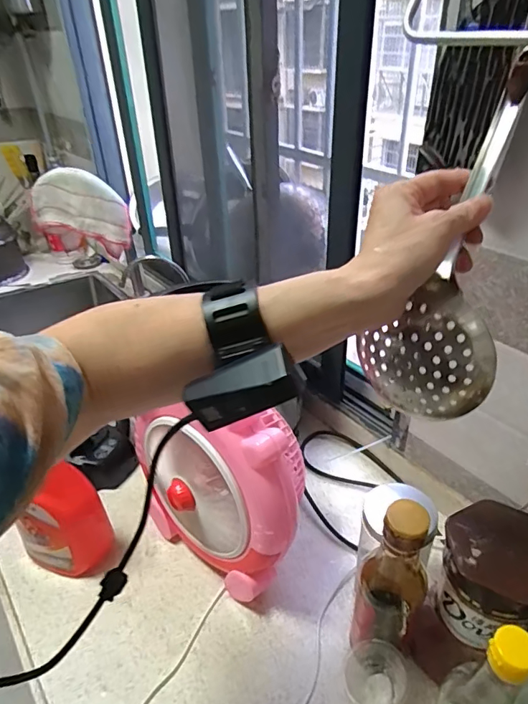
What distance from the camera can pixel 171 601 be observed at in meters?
0.595

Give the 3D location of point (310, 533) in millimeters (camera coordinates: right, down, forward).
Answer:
(72, 263, 655)

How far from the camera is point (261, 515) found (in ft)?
1.594

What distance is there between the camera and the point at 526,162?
440 millimetres

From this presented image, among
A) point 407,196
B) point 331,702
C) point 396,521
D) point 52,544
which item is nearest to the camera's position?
point 407,196

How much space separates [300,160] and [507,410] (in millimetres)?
834

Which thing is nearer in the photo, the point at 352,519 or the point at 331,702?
the point at 331,702

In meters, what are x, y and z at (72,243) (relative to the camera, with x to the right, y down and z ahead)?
(-0.425, -0.241, 1.147)

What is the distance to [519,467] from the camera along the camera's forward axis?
0.549 meters

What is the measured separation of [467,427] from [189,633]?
43.8cm

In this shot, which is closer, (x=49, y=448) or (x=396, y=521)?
(x=49, y=448)

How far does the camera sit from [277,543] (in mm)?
505

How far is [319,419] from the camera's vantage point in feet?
2.773

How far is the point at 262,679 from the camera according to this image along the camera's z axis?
50.7 cm

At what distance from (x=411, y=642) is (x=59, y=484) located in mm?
450

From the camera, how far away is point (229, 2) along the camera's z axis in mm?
1295

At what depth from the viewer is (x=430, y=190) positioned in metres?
0.321

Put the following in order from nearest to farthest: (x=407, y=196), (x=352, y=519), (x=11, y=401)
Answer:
(x=11, y=401) < (x=407, y=196) < (x=352, y=519)

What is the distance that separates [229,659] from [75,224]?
91.0 cm

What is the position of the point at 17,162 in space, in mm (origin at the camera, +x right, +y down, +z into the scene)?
(-767, -595, 1642)

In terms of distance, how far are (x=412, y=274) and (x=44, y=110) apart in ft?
5.294

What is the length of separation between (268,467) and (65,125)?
1497 millimetres

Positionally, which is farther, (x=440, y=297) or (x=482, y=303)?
(x=482, y=303)
